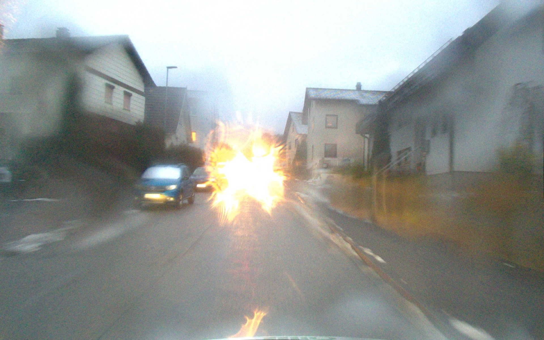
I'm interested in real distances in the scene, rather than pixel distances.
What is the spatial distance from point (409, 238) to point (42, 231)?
25.9 ft

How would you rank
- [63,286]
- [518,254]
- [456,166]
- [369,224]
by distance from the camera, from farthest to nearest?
[456,166]
[369,224]
[518,254]
[63,286]

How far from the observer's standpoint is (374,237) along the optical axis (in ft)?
32.1

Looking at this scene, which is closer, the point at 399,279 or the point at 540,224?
the point at 399,279

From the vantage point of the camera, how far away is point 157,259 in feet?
25.2

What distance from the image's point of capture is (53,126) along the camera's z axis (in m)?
17.7

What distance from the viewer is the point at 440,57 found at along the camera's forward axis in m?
14.0

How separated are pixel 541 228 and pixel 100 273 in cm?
641

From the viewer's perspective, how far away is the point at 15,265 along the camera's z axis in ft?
23.1

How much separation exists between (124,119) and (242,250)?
77.5 feet

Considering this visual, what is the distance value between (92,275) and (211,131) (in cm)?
5696

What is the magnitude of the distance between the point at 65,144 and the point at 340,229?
12.0 m

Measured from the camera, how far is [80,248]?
8375mm

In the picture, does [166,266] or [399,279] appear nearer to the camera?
[399,279]

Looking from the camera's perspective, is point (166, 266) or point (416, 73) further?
point (416, 73)

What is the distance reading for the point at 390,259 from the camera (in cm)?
735

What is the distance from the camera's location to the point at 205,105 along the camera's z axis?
54473mm

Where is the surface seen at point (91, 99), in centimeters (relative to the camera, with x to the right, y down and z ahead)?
(-1064, -371, 2630)

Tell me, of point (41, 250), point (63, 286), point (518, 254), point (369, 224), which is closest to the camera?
point (63, 286)

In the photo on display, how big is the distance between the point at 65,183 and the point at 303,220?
35.0ft

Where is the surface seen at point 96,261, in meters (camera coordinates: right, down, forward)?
(-2.87, 1.43, 7.31)

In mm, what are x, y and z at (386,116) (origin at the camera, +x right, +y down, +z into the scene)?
(4595, -2048, 19177)

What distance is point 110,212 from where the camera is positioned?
1418 cm
